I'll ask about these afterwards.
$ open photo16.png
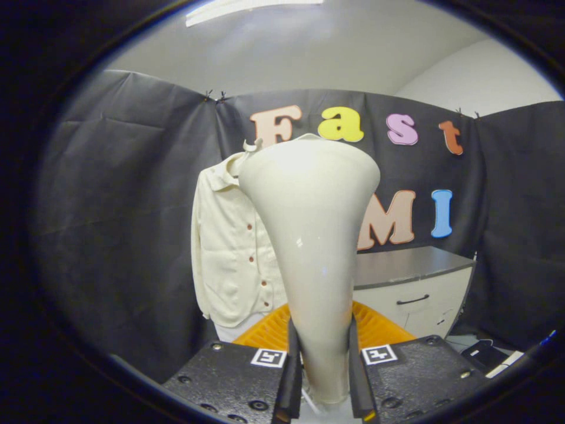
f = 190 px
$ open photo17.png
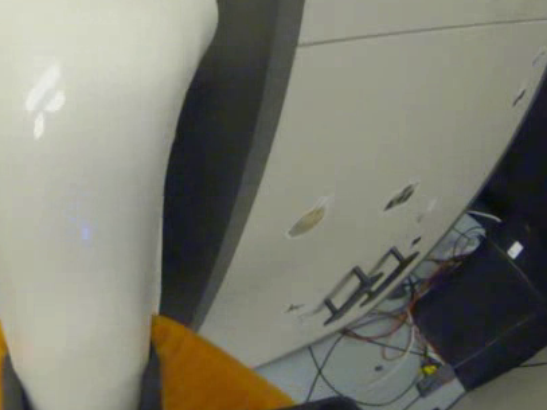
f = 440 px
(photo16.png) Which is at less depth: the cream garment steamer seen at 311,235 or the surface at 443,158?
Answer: the cream garment steamer seen at 311,235
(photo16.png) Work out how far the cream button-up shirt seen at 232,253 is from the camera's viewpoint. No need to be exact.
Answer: 54 centimetres
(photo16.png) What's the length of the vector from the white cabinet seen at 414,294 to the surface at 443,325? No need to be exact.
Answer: 29 centimetres
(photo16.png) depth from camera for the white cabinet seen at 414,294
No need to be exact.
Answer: 41 centimetres
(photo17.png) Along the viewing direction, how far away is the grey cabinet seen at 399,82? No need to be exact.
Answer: 27 centimetres
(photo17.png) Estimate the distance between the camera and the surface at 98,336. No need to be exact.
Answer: 10 centimetres
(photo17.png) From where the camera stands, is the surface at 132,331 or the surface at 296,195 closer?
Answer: the surface at 132,331
